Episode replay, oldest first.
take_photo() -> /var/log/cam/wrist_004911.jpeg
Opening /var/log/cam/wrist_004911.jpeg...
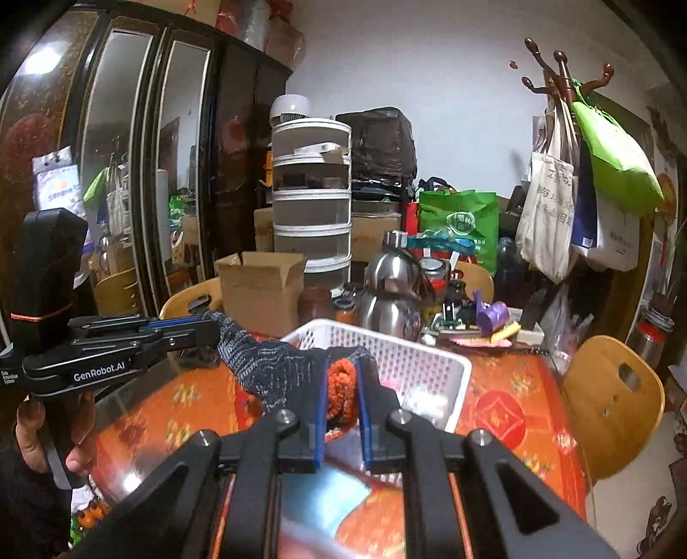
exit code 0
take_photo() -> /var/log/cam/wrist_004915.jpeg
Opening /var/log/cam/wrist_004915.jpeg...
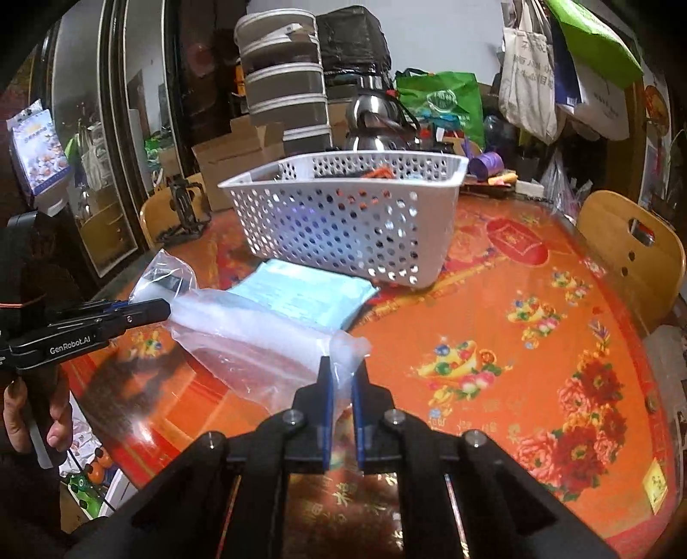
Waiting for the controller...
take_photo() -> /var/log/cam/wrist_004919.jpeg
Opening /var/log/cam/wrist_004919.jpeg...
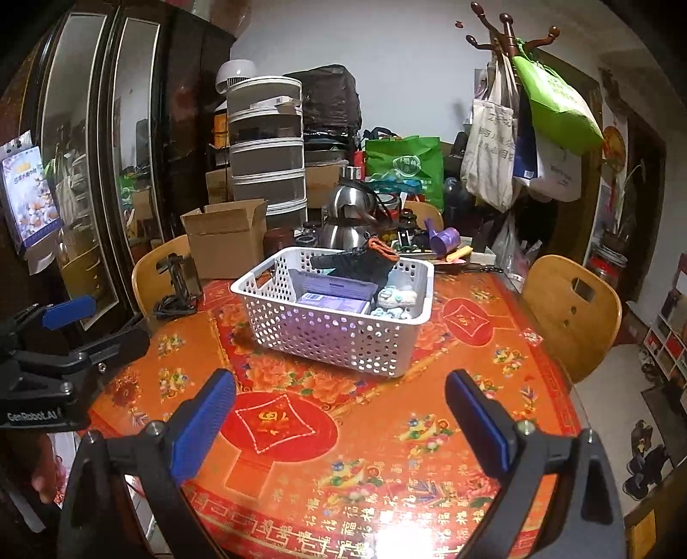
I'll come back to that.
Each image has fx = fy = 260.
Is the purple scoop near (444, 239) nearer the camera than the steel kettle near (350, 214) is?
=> Nope.
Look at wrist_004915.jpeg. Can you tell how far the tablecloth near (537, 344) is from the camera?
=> I'd estimate 0.199 m.
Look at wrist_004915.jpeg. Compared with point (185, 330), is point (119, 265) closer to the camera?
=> Nope.
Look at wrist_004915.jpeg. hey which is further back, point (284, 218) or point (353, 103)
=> Point (353, 103) is further.
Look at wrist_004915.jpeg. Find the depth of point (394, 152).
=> Roughly 0.366 m from the viewpoint.
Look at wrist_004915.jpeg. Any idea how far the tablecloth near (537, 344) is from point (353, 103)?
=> 0.561 m or so.
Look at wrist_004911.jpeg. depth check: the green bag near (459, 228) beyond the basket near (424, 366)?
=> Yep.
